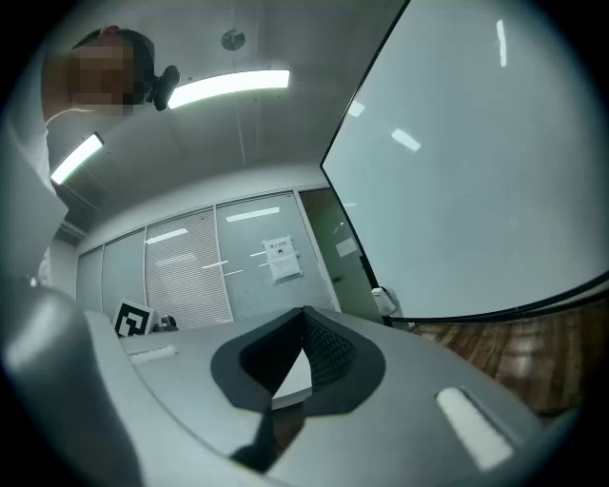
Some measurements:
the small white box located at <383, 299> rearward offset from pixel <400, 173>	0.10 m
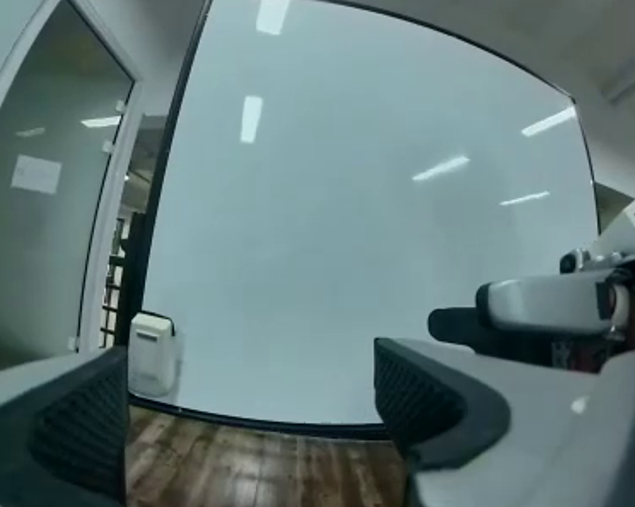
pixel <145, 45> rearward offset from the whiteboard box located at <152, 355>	0.90 m
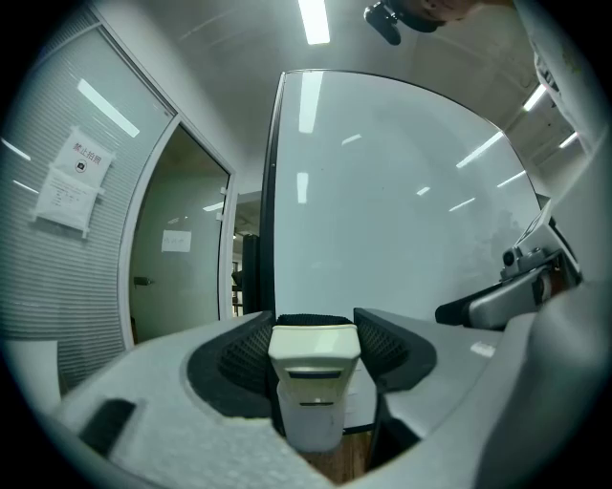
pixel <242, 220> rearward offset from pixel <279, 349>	2.01 m
